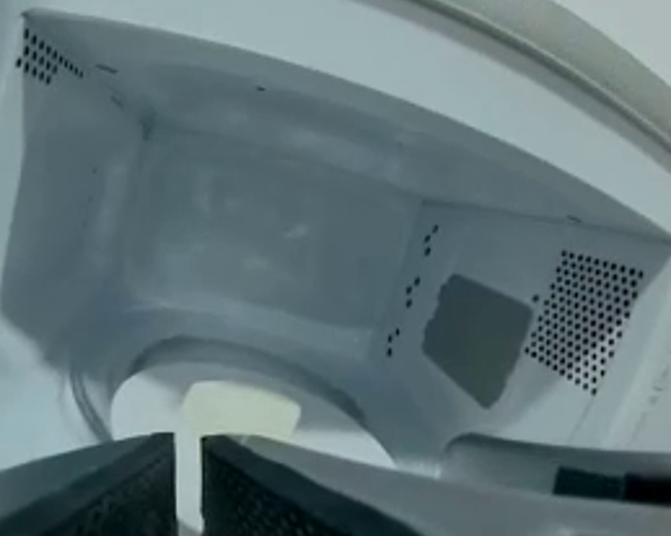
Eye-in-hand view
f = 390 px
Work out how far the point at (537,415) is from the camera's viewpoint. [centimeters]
22.6 cm.
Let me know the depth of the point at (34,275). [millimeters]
187 mm.
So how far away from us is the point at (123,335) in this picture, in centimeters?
27.3 cm.
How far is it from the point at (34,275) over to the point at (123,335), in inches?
3.9 in.
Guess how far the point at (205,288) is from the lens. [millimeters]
380 mm.
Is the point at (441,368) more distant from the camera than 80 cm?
No.
